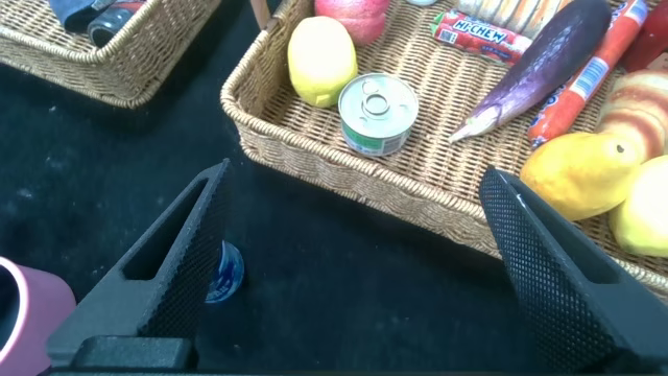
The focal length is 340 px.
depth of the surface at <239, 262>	265mm.
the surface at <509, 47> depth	330mm.
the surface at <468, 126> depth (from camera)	301mm.
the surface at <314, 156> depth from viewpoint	254mm.
